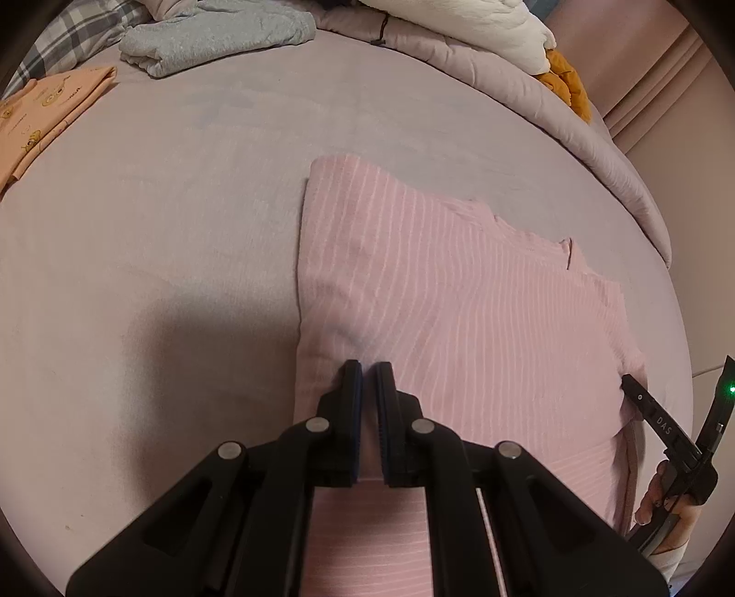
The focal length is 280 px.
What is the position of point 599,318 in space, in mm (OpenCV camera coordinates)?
(221, 17, 202)

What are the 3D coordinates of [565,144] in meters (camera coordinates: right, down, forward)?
(0.400, -0.318, 0.401)

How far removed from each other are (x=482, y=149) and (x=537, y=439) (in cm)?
27.1

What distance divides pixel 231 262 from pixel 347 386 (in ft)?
0.26

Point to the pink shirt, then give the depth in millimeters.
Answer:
[460, 322], 142 millimeters

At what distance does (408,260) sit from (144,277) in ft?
0.44

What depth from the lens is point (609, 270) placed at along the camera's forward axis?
268 millimetres

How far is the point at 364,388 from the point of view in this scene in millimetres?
111

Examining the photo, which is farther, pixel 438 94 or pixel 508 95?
pixel 508 95

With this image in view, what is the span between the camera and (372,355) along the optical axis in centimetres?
11.9

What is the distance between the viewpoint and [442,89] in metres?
0.30

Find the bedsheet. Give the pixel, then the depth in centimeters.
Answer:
[161, 230], 11.3 centimeters

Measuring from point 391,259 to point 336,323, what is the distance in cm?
4.5

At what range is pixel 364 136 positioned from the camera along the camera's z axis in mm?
189

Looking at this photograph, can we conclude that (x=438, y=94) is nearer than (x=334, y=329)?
No

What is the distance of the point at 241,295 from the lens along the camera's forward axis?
0.12 metres

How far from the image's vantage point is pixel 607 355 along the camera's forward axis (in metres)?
0.20

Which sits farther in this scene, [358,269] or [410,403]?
[358,269]

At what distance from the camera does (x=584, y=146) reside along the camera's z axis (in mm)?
381
